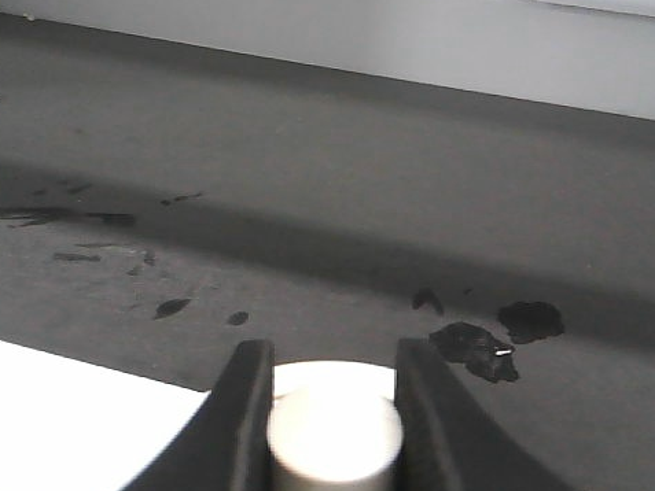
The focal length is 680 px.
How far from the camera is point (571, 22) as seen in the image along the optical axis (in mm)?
867

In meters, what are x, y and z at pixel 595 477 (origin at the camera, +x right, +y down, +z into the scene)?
(0.123, 0.107, 0.317)

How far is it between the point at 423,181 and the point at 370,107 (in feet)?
0.723

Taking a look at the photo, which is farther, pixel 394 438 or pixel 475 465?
pixel 394 438

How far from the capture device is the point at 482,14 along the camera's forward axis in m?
0.888

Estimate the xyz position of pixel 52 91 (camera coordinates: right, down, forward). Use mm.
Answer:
(-299, -169, 741)

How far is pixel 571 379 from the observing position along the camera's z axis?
38.0 centimetres

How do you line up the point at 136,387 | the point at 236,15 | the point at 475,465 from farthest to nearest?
the point at 236,15
the point at 136,387
the point at 475,465

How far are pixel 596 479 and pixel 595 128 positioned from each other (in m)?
0.612

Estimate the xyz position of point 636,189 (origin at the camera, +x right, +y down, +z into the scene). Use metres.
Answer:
(0.299, -0.054, 0.657)

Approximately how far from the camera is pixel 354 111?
31.18 inches

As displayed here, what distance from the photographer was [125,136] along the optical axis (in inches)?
25.28

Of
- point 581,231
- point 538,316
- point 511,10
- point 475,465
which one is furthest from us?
point 511,10

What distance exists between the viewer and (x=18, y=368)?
12.26 inches

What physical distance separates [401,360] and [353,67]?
0.897 m

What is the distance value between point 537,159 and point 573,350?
0.348 meters

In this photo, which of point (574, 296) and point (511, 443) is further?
point (574, 296)

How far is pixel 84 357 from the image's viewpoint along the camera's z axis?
1.160ft

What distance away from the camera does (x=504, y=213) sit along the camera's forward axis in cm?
57.4

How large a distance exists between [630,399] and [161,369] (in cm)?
24.9

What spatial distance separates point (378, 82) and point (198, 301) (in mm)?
587

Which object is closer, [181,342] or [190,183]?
[181,342]

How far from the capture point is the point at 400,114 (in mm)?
801
